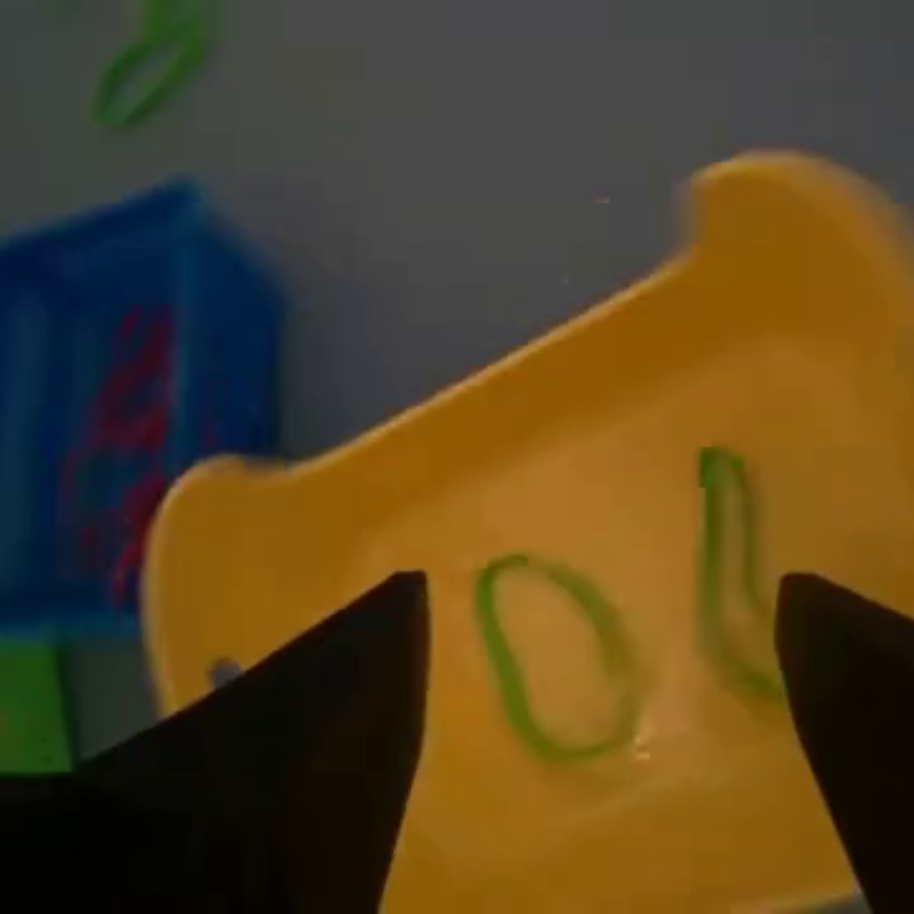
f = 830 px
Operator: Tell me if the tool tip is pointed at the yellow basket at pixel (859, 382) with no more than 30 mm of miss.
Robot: No.
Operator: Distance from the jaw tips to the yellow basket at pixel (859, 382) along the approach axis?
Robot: Approx. 124 mm.
